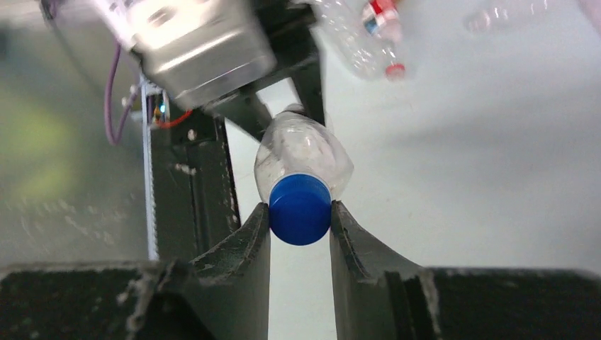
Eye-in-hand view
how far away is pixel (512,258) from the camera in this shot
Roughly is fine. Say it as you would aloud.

four hundred nineteen millimetres

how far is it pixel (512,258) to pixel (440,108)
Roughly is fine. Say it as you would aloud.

two hundred fifty-one millimetres

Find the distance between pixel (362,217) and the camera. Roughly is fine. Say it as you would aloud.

four hundred forty-five millimetres

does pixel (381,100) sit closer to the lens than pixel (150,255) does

no

